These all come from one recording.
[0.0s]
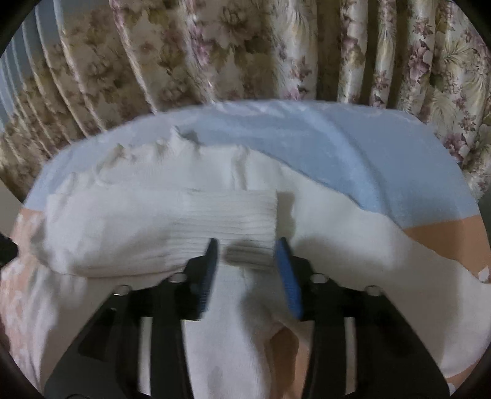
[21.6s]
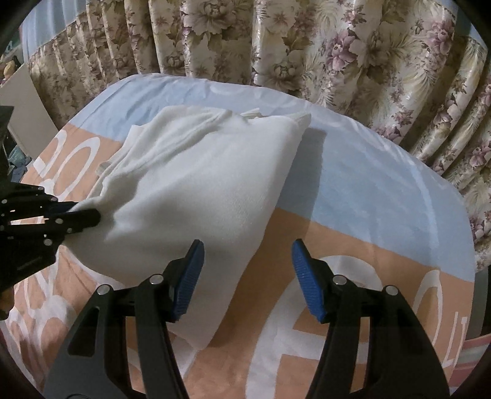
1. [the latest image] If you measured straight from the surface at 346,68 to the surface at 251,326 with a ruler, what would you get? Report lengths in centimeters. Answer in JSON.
{"estimate_cm": 51.4}
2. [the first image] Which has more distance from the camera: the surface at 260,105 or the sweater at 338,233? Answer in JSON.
{"estimate": "surface at 260,105"}
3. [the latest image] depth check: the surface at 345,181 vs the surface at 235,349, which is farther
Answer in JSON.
{"estimate": "surface at 345,181"}
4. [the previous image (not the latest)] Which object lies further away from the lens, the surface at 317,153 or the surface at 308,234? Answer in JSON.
{"estimate": "surface at 317,153"}
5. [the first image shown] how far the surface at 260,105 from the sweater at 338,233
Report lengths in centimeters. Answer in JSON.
{"estimate_cm": 23.3}
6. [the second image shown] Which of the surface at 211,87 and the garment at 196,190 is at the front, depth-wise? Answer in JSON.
{"estimate": "garment at 196,190"}
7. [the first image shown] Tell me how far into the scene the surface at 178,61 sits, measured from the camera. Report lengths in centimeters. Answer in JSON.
{"estimate_cm": 43.5}
